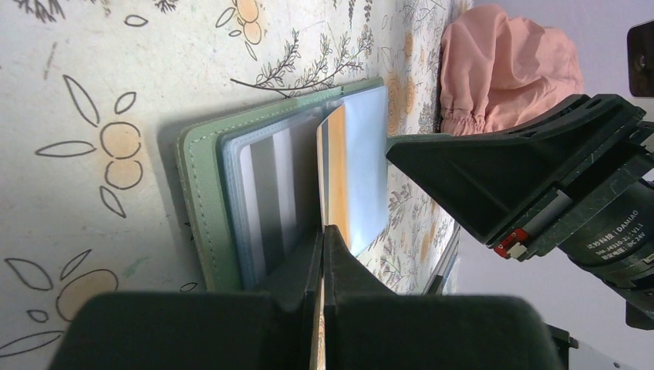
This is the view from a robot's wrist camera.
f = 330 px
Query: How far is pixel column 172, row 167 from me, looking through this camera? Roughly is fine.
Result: 9 cm
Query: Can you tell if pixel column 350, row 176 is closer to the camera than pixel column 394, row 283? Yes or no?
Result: yes
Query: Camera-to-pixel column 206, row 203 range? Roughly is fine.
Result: 10 cm
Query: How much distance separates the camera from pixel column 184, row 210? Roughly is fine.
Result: 10 cm
